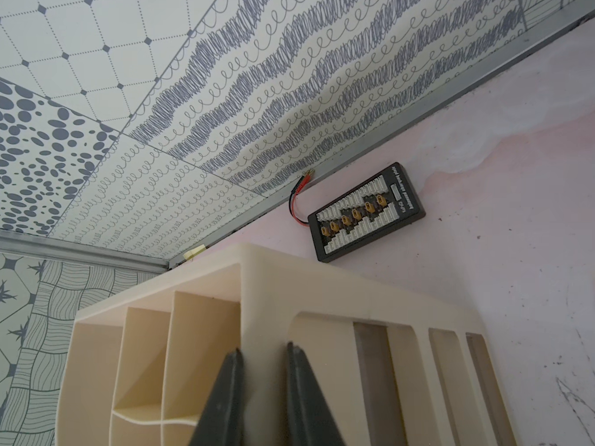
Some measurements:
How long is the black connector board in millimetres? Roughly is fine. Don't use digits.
One hundred forty-one millimetres
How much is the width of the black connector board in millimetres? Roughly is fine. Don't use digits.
Sixty-eight millimetres
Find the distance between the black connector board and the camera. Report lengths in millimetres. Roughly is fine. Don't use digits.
Three hundred sixty-four millimetres
